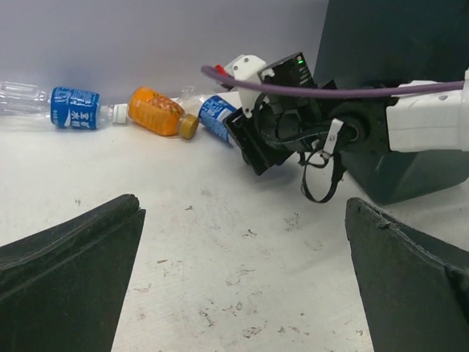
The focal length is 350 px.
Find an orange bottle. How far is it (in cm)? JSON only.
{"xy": [154, 111], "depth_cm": 59.0}
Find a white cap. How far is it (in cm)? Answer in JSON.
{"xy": [119, 119], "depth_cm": 61.0}
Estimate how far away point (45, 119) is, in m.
0.60
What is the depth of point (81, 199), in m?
0.49
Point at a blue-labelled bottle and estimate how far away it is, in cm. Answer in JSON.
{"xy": [71, 107], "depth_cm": 56.3}
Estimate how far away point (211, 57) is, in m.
0.68
